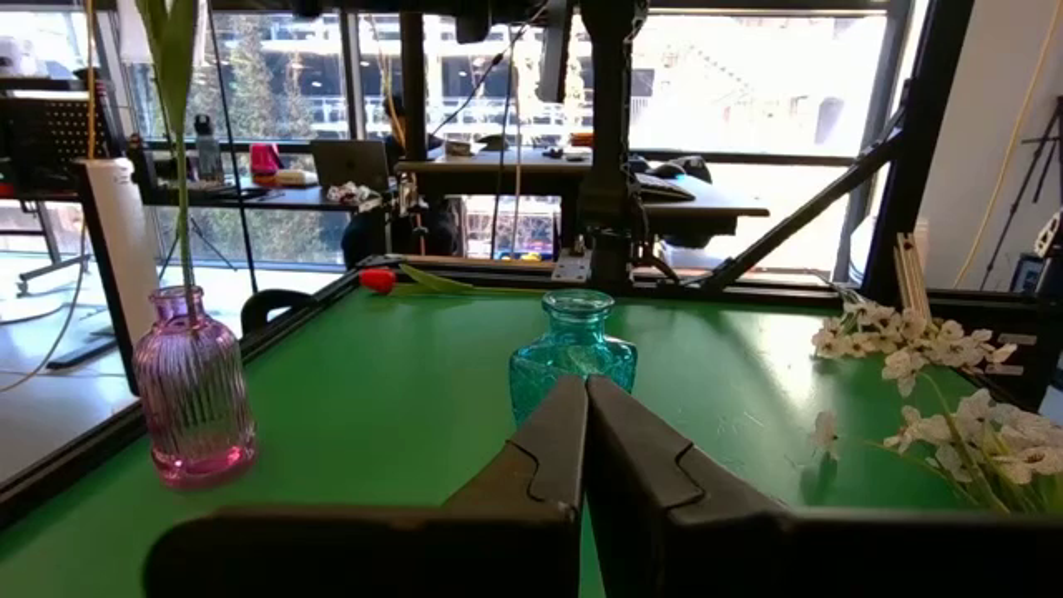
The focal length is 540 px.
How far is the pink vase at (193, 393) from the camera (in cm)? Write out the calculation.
True size ~ 13.2 cm
Endpoints: (173, 287), (211, 483)
Apparent size = sqrt((211 - 173)**2 + (483 - 287)**2) = 200 px
Distance from the camera = focal length * true size / apparent size = 540 * 13.2 / 200 = 35.6 cm
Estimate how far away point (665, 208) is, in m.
1.120
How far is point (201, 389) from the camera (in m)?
0.346
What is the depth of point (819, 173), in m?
3.419
